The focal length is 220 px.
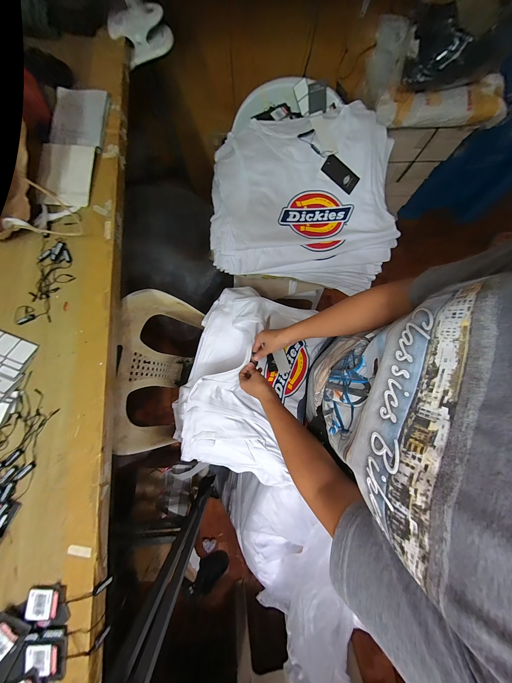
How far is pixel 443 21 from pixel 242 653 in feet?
6.78

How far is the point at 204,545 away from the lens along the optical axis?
1070mm

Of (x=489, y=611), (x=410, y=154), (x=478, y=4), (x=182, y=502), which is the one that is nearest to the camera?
(x=489, y=611)

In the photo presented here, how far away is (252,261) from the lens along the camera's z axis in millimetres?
592

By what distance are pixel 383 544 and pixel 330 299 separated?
1.28 metres

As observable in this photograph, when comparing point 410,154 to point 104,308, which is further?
point 410,154

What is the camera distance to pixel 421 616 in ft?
0.49

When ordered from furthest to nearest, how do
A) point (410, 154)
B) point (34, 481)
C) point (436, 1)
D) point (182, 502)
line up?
point (182, 502) → point (410, 154) → point (436, 1) → point (34, 481)

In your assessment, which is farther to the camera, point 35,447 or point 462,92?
point 462,92

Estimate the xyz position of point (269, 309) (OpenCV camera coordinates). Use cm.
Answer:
(4.0, -9.7, 67.1)

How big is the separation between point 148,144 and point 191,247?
475 millimetres

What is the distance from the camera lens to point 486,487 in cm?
13.7

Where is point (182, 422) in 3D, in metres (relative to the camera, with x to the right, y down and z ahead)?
(-0.201, 0.222, 0.603)

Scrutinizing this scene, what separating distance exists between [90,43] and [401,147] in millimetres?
947

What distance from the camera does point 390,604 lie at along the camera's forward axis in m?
0.17

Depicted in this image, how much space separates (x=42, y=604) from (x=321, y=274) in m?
0.85

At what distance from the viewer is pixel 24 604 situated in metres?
0.31

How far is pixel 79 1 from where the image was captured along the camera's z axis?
46.3 cm

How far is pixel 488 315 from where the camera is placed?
0.17 meters

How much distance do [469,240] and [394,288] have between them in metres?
1.70

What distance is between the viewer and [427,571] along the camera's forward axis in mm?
143

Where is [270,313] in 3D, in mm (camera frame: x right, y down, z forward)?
(45, -83, 661)

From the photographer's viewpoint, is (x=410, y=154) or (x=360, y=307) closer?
(x=360, y=307)
